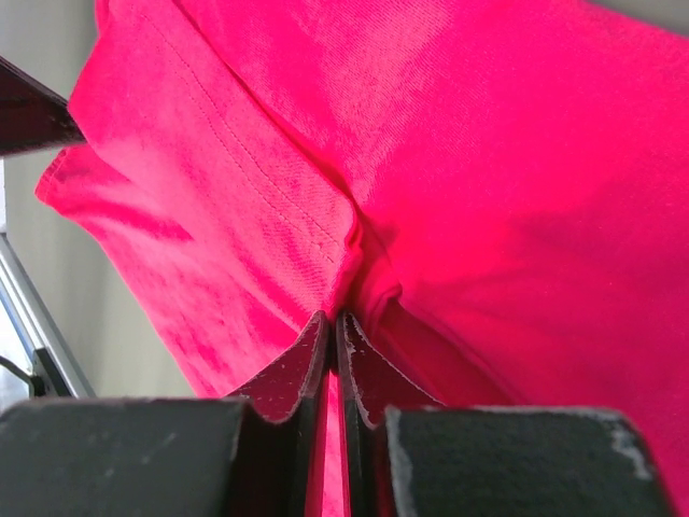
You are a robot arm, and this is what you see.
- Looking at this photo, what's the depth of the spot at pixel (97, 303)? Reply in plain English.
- 32.3 centimetres.
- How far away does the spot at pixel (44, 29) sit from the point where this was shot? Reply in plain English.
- Maybe 30.9 centimetres.
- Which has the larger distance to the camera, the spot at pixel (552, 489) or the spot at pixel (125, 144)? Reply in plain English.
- The spot at pixel (125, 144), by depth.
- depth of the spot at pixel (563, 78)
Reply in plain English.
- Roughly 9.4 centimetres.
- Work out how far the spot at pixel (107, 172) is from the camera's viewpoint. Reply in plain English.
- The depth is 24.3 centimetres.
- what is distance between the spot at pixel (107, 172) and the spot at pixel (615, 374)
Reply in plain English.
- Close to 26.1 centimetres.
